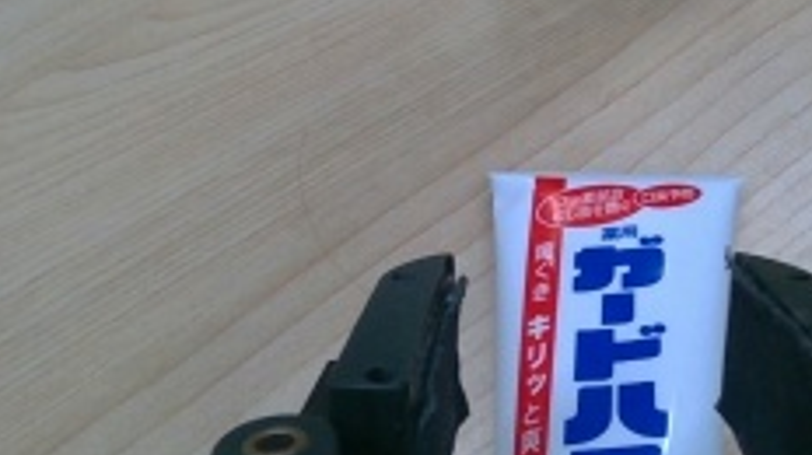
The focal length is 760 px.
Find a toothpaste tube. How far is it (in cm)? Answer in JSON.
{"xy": [614, 243], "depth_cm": 17.0}
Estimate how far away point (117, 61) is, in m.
0.22
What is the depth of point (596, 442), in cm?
14.4
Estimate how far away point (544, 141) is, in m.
0.20
